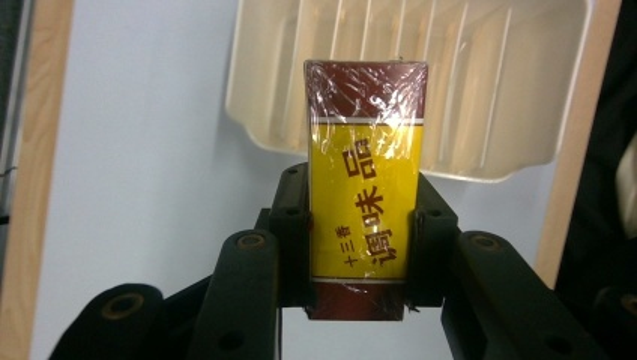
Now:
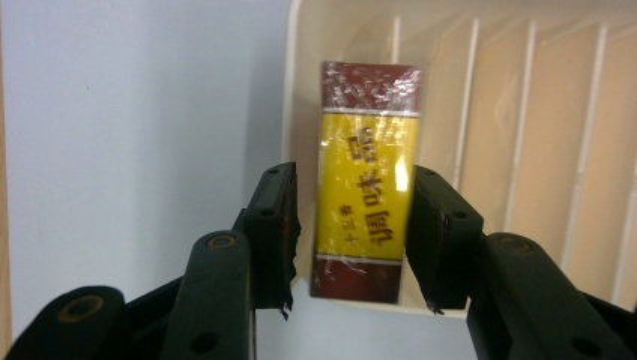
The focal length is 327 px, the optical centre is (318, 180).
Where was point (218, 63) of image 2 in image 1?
[211, 17]
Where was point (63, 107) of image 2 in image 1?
[109, 39]
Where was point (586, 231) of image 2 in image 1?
[431, 134]
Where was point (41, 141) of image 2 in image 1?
[90, 61]
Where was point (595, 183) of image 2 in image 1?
[436, 104]
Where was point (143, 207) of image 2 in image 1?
[153, 108]
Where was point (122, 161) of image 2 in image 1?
[143, 76]
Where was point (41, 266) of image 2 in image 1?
[78, 146]
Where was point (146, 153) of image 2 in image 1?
[159, 72]
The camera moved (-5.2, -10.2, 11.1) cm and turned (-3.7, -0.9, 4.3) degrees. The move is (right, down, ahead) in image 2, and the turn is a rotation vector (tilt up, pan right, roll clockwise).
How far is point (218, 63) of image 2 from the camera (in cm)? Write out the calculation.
In image 1: (211, 17)
Lens distortion: small
Without the rotation = (211, 17) rotated by (3.7, 0.9, -4.3) degrees = (200, -1)
Parallax in y = -1 - 63 = -64 px
Pixels from centre = -1 - 180 = -181 px
Depth = (focal length × move down - pixels from centre × move ahead) / parallax = (327 × (-10.2) - (-181) × 11.1) / (-64) = (-3335.4 - (-2009.1)) / (-64) = -1326.3 / (-64) = 20.7 cm
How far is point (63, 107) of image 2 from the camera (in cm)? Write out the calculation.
In image 1: (109, 39)
Lens distortion: small
Without the rotation = (109, 39) rotated by (3.7, 0.9, -4.3) degrees = (99, 31)
Parallax in y = 31 - 107 = -76 px
Pixels from centre = 31 - 180 = -149 px
Depth = (focal length × move down - pixels from centre × move ahead) / parallax = (327 × (-10.2) - (-149) × 11.1) / (-76) = (-3335.4 - (-1653.9)) / (-76) = -1681.5 / (-76) = 22.1 cm
